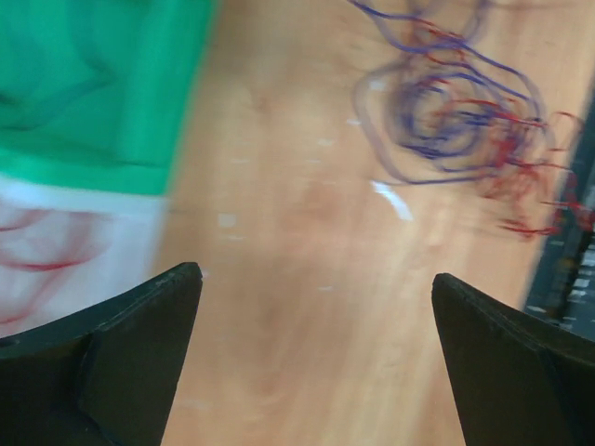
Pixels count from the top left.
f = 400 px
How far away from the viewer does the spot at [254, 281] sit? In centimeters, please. about 26.5 centimeters
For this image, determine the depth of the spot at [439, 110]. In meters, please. about 0.248 meters
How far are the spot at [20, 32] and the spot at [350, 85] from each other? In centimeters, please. about 18.7 centimeters
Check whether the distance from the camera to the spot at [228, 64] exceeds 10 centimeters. yes
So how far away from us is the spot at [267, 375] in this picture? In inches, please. about 10.9 inches
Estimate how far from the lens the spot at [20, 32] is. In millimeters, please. about 227 millimeters
